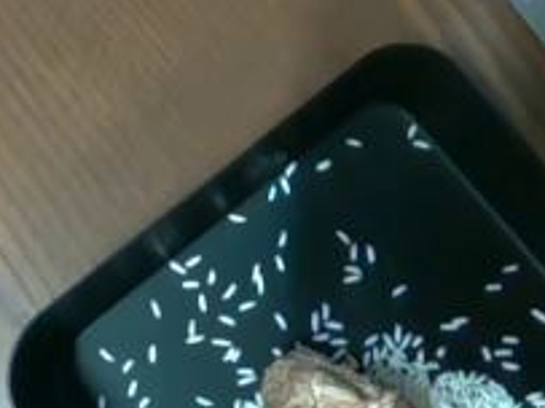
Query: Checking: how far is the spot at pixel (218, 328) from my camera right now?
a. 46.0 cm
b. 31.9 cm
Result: b
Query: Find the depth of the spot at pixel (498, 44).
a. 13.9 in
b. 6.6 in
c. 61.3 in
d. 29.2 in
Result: a
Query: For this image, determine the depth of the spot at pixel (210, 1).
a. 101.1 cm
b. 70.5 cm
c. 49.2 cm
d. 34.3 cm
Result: d
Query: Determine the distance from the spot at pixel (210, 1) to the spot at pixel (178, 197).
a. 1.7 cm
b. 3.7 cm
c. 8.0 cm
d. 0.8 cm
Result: c
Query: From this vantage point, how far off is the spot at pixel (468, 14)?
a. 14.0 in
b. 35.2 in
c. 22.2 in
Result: a
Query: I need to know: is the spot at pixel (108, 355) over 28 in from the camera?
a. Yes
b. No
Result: b
